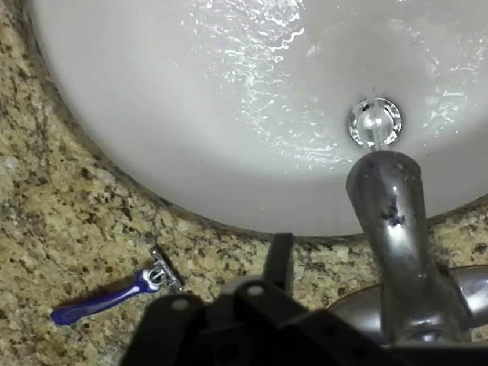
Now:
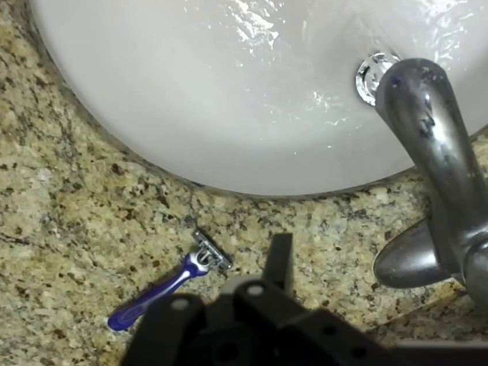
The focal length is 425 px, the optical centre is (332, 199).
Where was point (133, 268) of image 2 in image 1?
[85, 269]
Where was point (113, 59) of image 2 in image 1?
[103, 65]
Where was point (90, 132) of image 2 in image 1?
[65, 132]
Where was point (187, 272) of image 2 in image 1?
[137, 287]
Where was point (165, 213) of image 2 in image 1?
[127, 225]
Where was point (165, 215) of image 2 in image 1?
[126, 227]
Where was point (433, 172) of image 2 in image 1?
[385, 258]
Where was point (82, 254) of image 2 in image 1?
[37, 245]
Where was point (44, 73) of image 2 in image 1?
[28, 66]
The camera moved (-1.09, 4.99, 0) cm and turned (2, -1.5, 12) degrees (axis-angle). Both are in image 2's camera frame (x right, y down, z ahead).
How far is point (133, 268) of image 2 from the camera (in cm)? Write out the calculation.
Same point in image 1: (85, 269)
Lens distortion: small
With the camera's turn undone = (85, 269) rotated by (-2, 1.5, -12) degrees = (119, 332)
Disparity in y = 332 - 268 = 64 px
Pixels from centre = 332 - 199 = 133 px
Depth = (focal length * move down - pixels from centre * move ahead) / disparity = (425 * 4.99 - 133 * 0) / 64 = (2120.75 - 0) / 64 = 2120.75 / 64 = 33.1 cm
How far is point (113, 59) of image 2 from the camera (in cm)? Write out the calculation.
Same point in image 1: (103, 65)
Lens distortion: small
With the camera's turn undone = (103, 65) rotated by (-2, 1.5, -12) degrees = (98, 131)
Disparity in y = 131 - 59 = 72 px
Pixels from centre = 131 - 199 = -68 px
Depth = (focal length * move down - pixels from centre * move ahead) / disparity = (425 * 4.99 - (-68) * 0) / 72 = (2120.75 - 0) / 72 = 2120.75 / 72 = 29.5 cm
